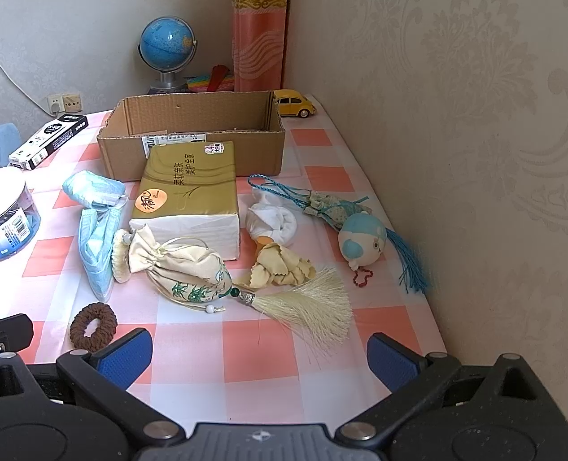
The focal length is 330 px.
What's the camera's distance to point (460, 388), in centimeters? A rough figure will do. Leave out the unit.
8
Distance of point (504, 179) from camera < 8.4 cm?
no
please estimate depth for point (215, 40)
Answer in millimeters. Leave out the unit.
1181
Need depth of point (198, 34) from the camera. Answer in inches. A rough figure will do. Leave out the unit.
45
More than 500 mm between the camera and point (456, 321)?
no
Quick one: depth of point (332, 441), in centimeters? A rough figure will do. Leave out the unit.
5
